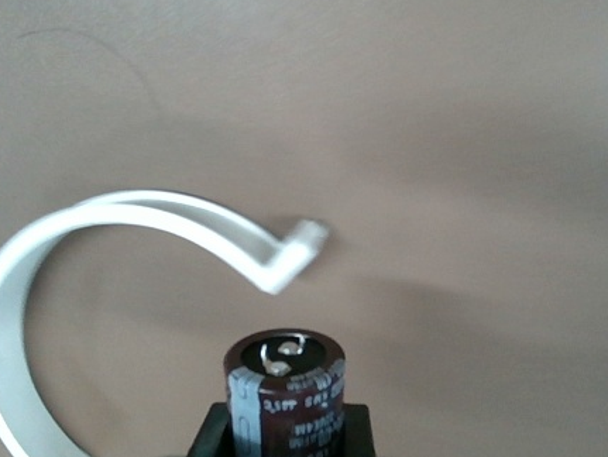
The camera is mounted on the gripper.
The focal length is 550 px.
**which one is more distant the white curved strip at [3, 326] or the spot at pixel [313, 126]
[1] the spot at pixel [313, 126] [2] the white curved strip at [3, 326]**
2

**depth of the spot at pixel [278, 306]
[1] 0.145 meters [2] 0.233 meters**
2

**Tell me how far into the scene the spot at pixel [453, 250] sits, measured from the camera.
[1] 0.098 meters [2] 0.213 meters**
2

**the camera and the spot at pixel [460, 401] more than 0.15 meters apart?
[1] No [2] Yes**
2

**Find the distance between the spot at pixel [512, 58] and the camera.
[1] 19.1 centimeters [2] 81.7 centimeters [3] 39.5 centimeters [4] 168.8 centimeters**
1

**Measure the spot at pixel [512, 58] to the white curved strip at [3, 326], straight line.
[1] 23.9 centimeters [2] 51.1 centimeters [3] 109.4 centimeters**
1

